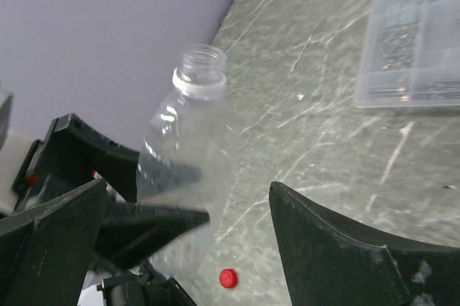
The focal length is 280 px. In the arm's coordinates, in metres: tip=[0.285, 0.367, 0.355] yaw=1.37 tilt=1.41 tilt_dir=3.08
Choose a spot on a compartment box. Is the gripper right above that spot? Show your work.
Compartment box: pixel (413, 57)
Going straight down, the gripper lands at: (361, 253)
Offset right in the picture ≈ 0.137 m
Offset up in the picture ≈ 0.240 m
Picture right, in the arm's axes = (cos(yaw), sin(yaw)) = (cos(1.37), sin(1.37)) = (0.199, 0.980)
Picture up, in the arm's axes = (-sin(yaw), cos(yaw)) = (-0.980, 0.199)
Move = offset right · picture right + offset up · picture up = 0.137 · (0.199, 0.980) + 0.240 · (-0.980, 0.199) = (-0.208, 0.182) m
Goal = tip + move = (0.285, 0.367) + (-0.208, 0.182) = (0.077, 0.549) m
Distance to move = √((-0.208)² + 0.182²) = 0.276 m
Lined up (within 0.02 m)? 0.276 ≥ 0.02, so no
